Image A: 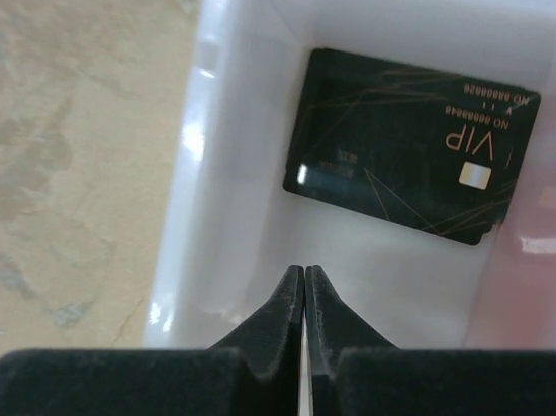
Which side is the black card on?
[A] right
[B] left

A

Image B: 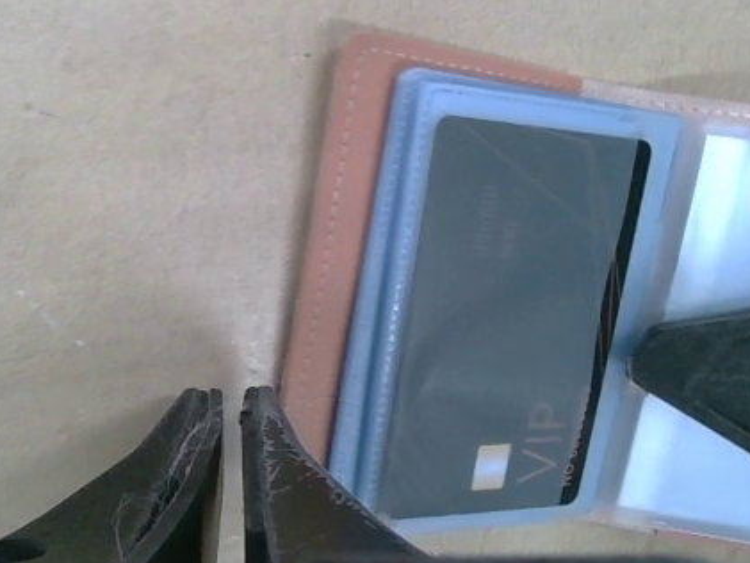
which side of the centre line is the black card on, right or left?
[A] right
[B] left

A

